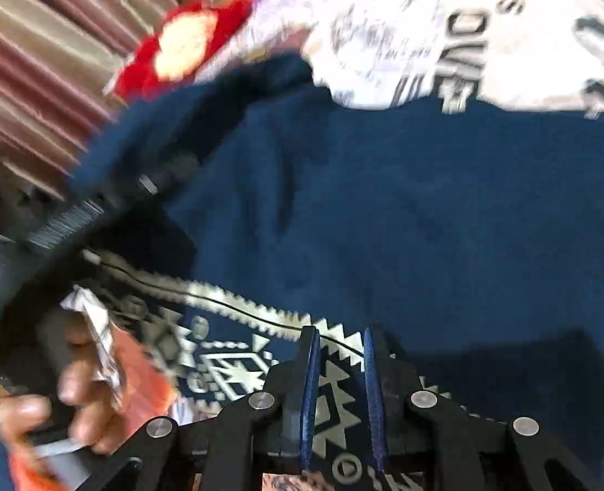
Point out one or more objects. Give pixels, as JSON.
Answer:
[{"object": "patterned hem", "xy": [333, 403]}, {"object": "large navy sweater", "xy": [475, 227]}]

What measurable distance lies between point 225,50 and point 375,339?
45.9 centimetres

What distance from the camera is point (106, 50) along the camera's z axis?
4.007 feet

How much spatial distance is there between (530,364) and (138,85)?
0.66 meters

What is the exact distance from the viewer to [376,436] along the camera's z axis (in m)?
0.07

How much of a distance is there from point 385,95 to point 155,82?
0.42m

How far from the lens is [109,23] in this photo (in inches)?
46.33

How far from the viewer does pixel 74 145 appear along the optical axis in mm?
1264

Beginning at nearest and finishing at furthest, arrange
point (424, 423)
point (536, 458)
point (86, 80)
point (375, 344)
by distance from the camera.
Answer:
point (536, 458)
point (424, 423)
point (375, 344)
point (86, 80)

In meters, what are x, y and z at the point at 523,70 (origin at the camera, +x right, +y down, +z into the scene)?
(0.154, -0.127, 0.178)

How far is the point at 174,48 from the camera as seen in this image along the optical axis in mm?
480

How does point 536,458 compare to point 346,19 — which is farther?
point 346,19

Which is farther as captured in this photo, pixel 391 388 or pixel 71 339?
pixel 71 339

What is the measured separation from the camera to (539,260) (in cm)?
11.5

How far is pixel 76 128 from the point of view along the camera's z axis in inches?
48.71

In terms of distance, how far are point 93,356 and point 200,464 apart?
94mm

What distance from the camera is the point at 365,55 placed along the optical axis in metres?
0.29

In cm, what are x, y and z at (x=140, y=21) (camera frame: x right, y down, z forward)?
(-82.7, -108.0, 124.8)
